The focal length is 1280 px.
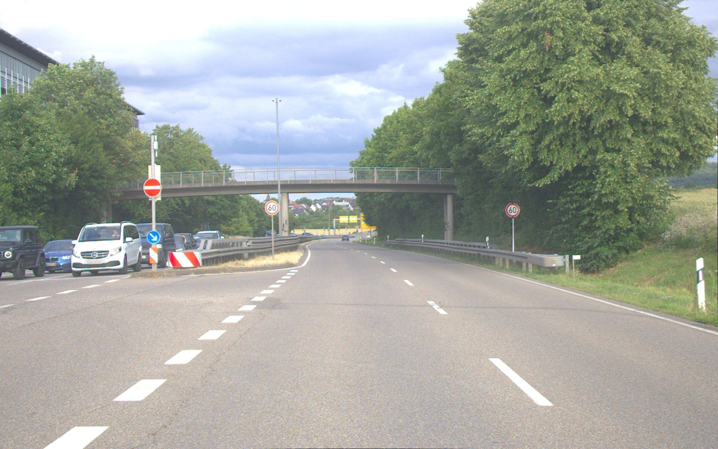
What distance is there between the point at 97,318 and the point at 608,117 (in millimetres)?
26465

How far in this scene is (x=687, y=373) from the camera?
13.7m

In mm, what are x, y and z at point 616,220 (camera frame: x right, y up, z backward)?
(9240, -28, -45486)

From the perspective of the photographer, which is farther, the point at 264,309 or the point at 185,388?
the point at 264,309

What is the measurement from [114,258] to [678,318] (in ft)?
89.7

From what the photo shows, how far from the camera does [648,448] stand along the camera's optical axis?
899cm

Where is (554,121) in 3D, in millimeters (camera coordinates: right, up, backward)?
(7082, 3489, -45925)

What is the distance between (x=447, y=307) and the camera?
2482 centimetres

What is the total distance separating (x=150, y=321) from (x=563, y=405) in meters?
11.1

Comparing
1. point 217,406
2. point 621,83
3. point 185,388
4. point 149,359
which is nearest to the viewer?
point 217,406

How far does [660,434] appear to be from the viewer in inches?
379

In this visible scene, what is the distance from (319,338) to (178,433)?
8.25m

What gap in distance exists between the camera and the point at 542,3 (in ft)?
150

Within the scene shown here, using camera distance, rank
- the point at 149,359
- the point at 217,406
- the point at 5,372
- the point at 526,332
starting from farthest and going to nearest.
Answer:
the point at 526,332
the point at 149,359
the point at 5,372
the point at 217,406

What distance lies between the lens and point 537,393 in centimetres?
1208

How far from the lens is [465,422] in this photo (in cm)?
1008

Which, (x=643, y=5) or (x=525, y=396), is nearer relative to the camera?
(x=525, y=396)

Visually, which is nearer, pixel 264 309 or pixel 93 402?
pixel 93 402

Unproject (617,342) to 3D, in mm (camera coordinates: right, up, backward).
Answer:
(3518, -1641, -17301)

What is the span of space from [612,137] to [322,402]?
3536 centimetres

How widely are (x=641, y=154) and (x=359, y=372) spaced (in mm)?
32086

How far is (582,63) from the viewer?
4379cm

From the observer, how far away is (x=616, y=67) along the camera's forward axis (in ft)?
143
